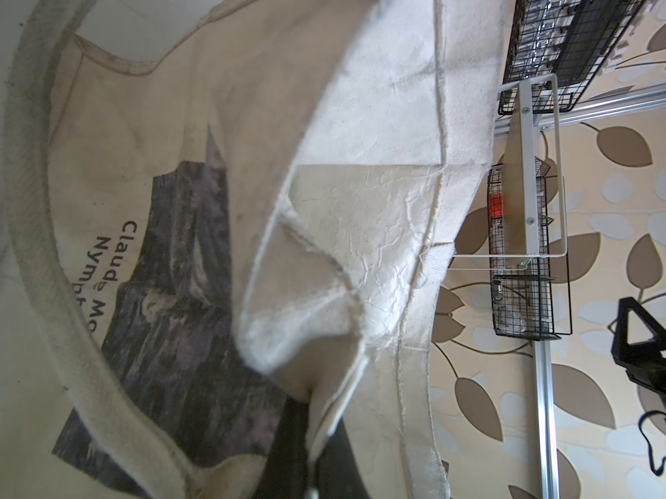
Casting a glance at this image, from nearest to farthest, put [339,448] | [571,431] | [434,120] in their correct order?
1. [339,448]
2. [434,120]
3. [571,431]

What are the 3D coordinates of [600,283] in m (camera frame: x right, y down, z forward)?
(0.599, 0.073, 0.695)

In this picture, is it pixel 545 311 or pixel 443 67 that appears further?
pixel 545 311

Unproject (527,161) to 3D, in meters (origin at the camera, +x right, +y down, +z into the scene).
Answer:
(0.230, -0.098, 0.361)

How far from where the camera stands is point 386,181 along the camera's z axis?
0.22 metres

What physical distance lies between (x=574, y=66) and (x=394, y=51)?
344 millimetres

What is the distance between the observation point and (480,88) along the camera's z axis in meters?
0.17

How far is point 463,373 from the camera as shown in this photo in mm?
765

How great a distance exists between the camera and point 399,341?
0.26 metres

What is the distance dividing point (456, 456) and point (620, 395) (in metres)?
0.38

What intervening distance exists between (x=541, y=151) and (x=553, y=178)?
0.235 feet

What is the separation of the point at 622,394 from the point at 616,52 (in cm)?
65.3

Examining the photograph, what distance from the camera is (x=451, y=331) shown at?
2.567ft

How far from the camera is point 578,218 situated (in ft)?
2.37

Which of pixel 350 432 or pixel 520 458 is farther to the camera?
pixel 520 458

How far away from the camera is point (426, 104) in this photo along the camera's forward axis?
177 millimetres

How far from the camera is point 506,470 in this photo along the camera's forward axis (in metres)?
0.71

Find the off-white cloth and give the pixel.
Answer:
[304, 337]
